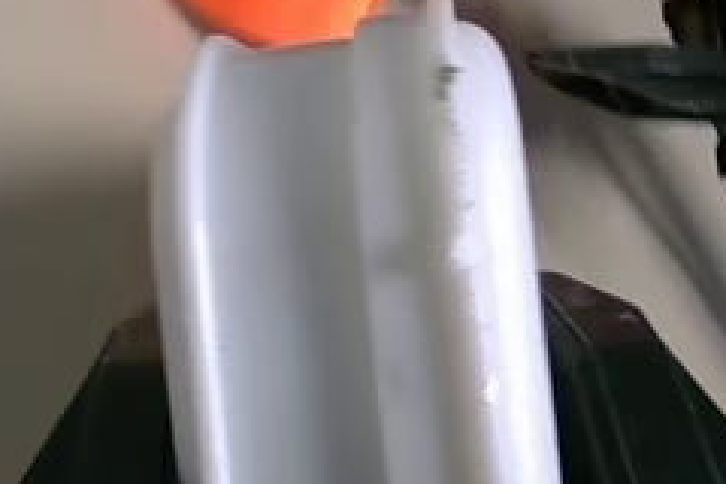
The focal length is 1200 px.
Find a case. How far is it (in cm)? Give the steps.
Position in the image: (358, 418)
Endpoints: (174, 425), (549, 383)
Size in the image = sqrt((549 - 174)**2 + (425 - 383)**2) = 377 px
Physical size ~ 2.7 cm
Distance = focal length * physical size / size in the image = 1200 * 2.7 / 377 = 8.6 cm
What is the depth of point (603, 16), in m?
0.464
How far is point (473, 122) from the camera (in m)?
0.089
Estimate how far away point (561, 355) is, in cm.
9.9
